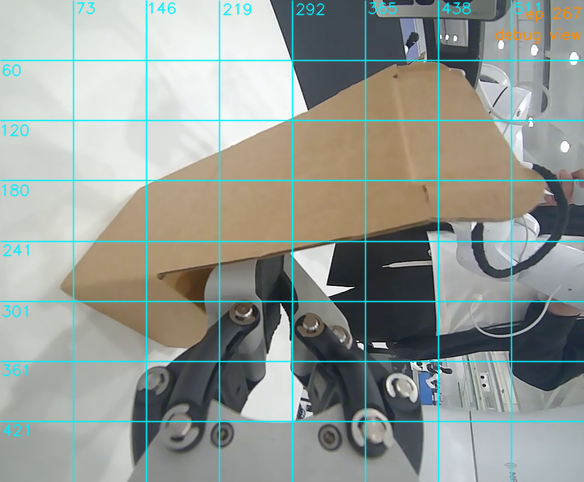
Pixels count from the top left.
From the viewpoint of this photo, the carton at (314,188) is 0.086 meters away.
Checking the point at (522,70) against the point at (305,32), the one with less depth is the point at (305,32).
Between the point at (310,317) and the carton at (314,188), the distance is 0.045 meters.
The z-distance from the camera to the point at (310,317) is 0.090 meters.
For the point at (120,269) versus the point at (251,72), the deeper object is the point at (251,72).
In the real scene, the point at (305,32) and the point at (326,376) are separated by 1.109 meters, point to point.
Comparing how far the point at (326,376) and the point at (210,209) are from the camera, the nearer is the point at (326,376).
